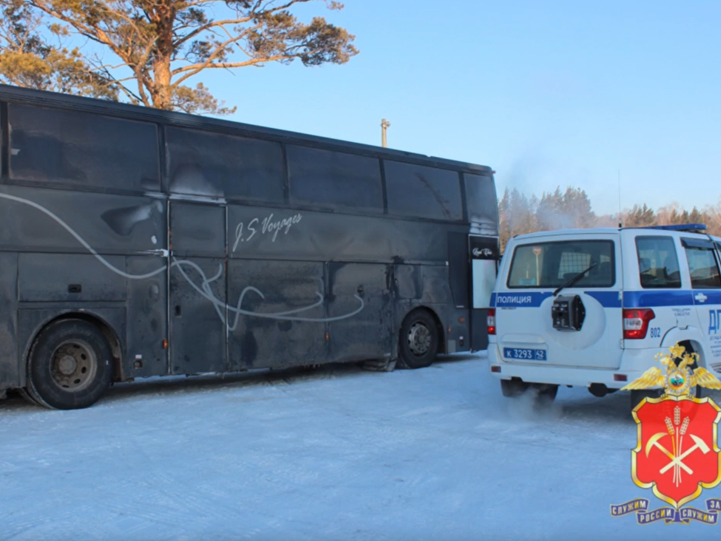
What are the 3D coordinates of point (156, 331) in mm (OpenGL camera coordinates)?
(-2654, -793, -9938)

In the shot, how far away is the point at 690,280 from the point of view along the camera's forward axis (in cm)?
844

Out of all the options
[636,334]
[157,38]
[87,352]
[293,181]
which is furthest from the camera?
[157,38]

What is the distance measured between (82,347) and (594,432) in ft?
19.8

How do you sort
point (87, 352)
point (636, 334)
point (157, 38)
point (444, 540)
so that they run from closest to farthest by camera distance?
point (444, 540)
point (636, 334)
point (87, 352)
point (157, 38)

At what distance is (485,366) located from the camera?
14081mm

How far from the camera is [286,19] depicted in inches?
900

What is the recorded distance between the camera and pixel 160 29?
73.8 ft

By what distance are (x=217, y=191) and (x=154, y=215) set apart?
41.5 inches

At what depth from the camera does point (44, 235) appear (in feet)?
29.5

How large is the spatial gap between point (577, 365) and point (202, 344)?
4994 millimetres

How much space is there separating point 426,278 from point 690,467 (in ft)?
27.6

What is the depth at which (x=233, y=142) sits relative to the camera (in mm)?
10963

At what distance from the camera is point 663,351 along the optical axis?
7.87 metres

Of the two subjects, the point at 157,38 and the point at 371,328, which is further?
the point at 157,38

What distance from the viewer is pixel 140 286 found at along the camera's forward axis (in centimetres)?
982

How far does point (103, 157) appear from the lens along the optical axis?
952 cm

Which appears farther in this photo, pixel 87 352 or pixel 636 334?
pixel 87 352

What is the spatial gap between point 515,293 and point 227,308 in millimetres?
4140

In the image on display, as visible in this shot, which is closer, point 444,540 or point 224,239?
point 444,540

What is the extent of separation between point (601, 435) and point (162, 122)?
6.66 m

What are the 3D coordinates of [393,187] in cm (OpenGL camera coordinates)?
(57, 143, -1329)

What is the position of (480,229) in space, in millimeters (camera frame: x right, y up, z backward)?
(2306, 799, -14849)
